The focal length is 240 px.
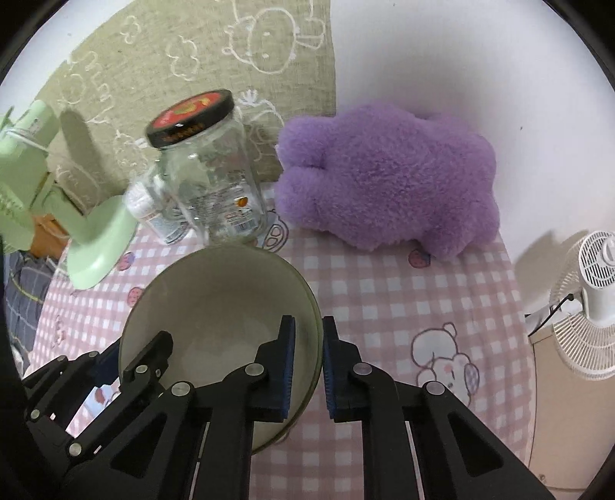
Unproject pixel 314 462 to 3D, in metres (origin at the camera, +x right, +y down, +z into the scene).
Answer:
(0.007, 0.147, 0.130)

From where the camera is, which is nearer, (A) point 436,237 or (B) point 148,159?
(A) point 436,237

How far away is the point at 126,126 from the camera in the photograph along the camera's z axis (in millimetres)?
204

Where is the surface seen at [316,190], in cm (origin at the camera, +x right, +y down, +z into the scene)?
(0.9, -6.2, 19.4)

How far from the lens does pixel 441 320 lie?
177 mm

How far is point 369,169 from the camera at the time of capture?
6.65 inches

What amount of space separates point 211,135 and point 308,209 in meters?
0.102

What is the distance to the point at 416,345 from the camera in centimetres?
16.9

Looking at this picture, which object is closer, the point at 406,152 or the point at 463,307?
the point at 406,152

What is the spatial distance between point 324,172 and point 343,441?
0.220 m

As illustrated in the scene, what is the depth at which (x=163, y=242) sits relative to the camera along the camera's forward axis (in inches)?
9.45

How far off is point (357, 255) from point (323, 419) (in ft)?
0.476

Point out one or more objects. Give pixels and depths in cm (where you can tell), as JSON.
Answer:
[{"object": "table", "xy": [384, 292], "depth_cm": 19.6}, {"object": "white fan", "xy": [588, 304]}, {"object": "purple plush toy", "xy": [388, 177], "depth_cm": 16.4}]

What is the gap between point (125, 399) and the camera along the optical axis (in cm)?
7.0

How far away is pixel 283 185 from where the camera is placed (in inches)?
8.13

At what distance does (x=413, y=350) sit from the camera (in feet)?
0.549

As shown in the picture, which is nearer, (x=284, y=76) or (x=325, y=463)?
(x=325, y=463)

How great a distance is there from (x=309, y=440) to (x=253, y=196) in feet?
0.660
